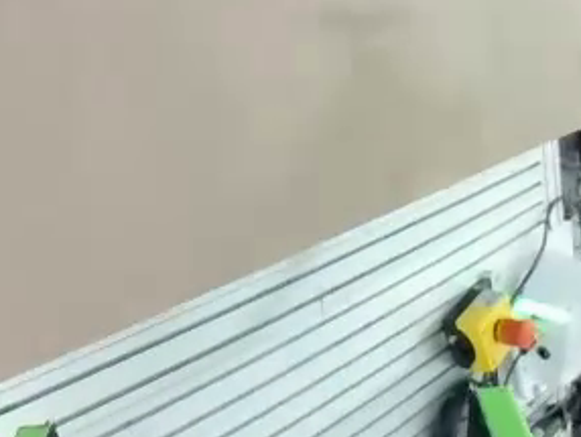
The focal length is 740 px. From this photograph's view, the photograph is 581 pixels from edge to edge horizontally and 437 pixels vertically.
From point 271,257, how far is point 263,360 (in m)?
0.222

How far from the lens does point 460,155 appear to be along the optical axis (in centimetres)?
67.8

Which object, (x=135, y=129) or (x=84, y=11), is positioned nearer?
(x=84, y=11)

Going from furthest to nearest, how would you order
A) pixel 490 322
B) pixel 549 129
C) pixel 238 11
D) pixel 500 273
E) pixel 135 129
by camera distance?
pixel 500 273
pixel 490 322
pixel 549 129
pixel 238 11
pixel 135 129

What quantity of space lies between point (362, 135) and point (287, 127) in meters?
0.082

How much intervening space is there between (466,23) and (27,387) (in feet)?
1.666

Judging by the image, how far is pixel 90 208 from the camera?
429 mm

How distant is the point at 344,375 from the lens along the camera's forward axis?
0.803 metres

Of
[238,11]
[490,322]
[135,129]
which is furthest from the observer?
[490,322]

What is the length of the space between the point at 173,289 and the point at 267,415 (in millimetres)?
303

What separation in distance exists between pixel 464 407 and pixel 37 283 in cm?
69.0

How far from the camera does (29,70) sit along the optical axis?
1.290ft

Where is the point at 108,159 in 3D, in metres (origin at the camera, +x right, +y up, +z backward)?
(-0.109, 0.036, -0.435)

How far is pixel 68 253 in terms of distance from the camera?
1.383 feet

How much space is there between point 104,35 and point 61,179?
90 mm

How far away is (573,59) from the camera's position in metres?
0.829

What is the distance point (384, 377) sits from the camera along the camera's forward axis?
0.849m

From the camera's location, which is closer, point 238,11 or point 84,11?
point 84,11

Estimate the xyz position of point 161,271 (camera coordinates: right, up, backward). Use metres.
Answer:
(-0.083, -0.034, -0.468)

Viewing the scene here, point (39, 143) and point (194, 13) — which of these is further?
point (194, 13)

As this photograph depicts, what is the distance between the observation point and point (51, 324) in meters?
0.418

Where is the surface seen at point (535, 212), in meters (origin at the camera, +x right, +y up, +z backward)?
(0.362, 0.009, -1.051)

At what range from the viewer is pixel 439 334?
35.97 inches
